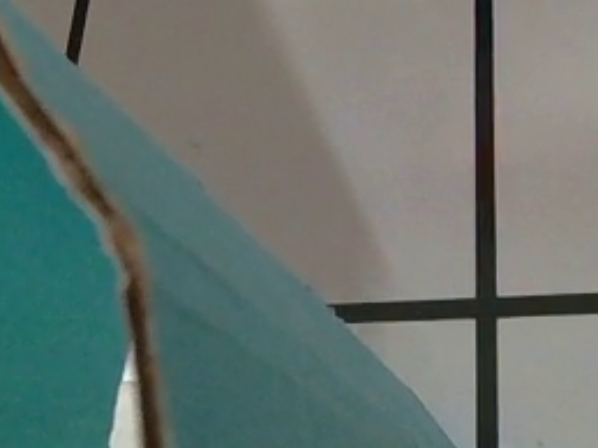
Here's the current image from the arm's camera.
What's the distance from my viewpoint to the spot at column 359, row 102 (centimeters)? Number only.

19.4

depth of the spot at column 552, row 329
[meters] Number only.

0.163

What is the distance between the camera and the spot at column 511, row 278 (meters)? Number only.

0.169

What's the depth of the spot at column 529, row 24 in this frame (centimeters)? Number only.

18.7

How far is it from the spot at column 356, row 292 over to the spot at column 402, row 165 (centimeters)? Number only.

2.8

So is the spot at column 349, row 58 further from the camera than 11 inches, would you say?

No

